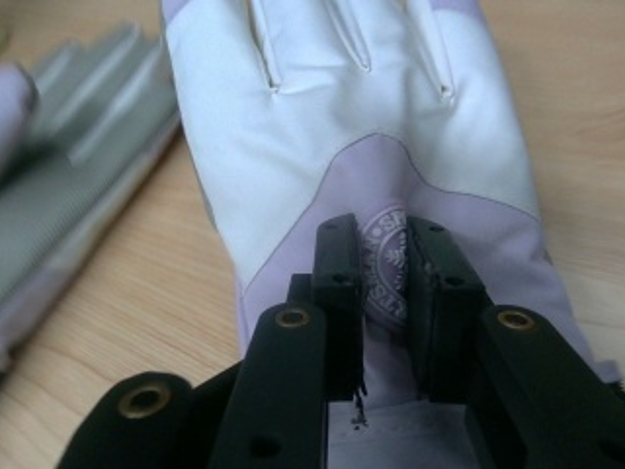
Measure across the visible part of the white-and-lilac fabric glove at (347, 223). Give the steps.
Physical span ≈ 10.7 cm
Endpoints: (233, 260), (527, 167)
Span in the image = √((527 - 233)² + (260 - 167)²) = 308 px
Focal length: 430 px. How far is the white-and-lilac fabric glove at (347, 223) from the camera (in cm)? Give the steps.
Distance = focal length × physical span / span in the image = 430 × 10.7 / 308 = 14.9 cm
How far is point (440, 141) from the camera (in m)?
0.160
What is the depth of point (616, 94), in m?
0.171
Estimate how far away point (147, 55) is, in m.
0.221
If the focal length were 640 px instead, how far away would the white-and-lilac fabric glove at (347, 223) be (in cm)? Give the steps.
Distance = focal length × physical span / span in the image = 640 × 10.7 / 308 = 22.2 cm
